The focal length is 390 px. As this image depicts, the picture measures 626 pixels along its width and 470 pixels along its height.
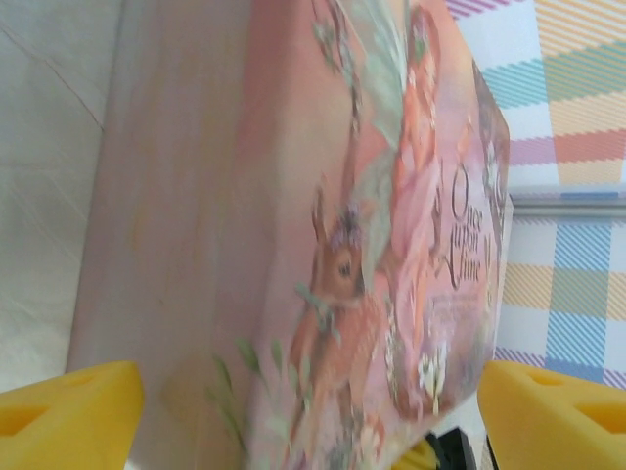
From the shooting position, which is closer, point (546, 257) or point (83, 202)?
point (83, 202)

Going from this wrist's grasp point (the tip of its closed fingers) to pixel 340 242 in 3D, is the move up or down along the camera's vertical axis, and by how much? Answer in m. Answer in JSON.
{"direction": "up", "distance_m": 0.034}

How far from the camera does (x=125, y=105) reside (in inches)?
4.87

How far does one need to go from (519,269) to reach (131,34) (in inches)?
33.18

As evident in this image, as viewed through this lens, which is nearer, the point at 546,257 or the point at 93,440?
the point at 93,440

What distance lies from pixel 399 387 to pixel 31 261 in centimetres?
12.8

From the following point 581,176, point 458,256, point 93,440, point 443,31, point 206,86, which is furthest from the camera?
point 581,176

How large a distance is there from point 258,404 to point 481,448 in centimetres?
73.0

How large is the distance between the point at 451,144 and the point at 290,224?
0.112 metres

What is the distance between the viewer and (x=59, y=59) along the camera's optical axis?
0.121 m

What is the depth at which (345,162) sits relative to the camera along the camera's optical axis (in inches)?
3.95

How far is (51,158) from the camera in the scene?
0.121m

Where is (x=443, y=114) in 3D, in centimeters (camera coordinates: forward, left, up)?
(15.7, -5.6, 5.0)

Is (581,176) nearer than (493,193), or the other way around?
(493,193)

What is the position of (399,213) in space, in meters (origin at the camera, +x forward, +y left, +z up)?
(0.128, -0.031, 0.007)

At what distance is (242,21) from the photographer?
9.2 cm

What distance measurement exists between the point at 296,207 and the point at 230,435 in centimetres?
5.1

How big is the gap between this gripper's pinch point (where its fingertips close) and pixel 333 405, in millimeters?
15

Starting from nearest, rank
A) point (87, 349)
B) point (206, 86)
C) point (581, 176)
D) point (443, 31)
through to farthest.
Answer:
1. point (206, 86)
2. point (87, 349)
3. point (443, 31)
4. point (581, 176)

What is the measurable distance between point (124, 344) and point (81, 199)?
0.054 m

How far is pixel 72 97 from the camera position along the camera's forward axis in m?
0.125

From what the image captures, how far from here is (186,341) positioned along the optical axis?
0.092 metres

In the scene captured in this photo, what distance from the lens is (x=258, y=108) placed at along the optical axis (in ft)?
0.281

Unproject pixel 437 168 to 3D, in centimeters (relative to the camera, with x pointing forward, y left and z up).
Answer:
(15.5, -5.3, 2.7)

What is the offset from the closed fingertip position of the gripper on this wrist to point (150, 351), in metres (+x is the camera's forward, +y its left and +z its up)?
(0.007, 0.042, 0.005)

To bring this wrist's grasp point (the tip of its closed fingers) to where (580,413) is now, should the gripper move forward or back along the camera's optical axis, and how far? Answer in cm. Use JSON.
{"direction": "back", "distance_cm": 2.7}

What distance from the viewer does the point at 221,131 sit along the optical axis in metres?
0.092
